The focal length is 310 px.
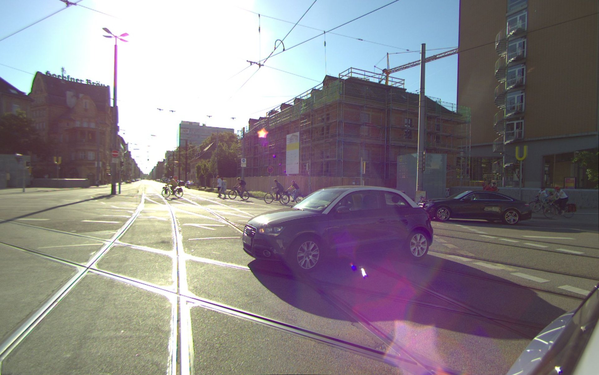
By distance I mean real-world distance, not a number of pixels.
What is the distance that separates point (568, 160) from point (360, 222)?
51076 mm

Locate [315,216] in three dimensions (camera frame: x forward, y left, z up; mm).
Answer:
(5210, -338, -525)

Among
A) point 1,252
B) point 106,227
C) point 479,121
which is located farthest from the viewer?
point 479,121

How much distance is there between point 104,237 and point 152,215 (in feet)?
15.2

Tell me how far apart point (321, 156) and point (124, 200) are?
23412mm

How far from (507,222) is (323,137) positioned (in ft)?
83.8

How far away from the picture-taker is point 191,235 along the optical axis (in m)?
8.07

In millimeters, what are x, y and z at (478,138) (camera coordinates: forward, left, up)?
(48512, -28708, 6846)

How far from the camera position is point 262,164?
54124 mm

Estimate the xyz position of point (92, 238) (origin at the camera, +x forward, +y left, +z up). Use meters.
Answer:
(7.28, 4.78, -1.24)

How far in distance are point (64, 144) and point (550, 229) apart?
8706cm

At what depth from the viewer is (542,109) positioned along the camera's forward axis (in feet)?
134

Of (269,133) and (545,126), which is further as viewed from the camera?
(269,133)

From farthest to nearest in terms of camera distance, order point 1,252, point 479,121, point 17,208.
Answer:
point 479,121
point 17,208
point 1,252

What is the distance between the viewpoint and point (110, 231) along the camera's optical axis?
8388mm

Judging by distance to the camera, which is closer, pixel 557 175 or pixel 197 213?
pixel 197 213

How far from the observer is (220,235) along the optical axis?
318 inches

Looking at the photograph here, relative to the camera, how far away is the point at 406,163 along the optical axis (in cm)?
2899

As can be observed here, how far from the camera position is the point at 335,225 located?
5290 millimetres

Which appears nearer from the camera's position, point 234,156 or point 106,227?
point 106,227

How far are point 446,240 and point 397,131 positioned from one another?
30978 millimetres

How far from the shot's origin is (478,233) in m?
9.29

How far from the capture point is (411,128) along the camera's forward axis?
3860 cm
